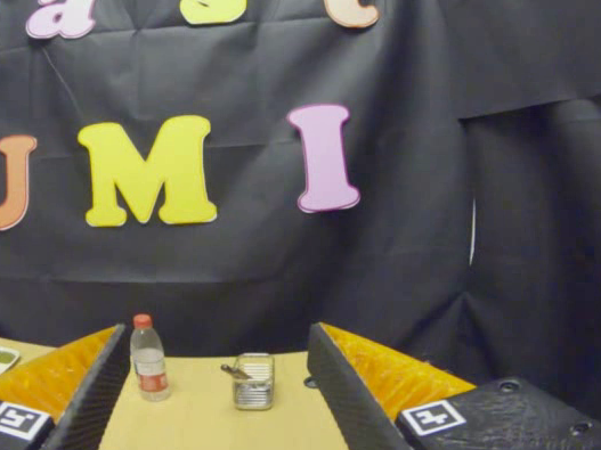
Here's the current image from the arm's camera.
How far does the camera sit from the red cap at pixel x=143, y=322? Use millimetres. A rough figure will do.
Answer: 588
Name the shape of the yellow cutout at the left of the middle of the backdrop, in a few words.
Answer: The letter M
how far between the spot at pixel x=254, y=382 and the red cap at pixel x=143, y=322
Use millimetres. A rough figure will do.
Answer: 240
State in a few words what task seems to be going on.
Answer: Possibly reaching for tabletop items with a gripper
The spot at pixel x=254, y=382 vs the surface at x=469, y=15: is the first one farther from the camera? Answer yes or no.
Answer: no
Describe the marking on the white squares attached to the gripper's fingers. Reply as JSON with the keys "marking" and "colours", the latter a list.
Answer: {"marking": "blocky square marker pattern", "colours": ["black", "white"]}
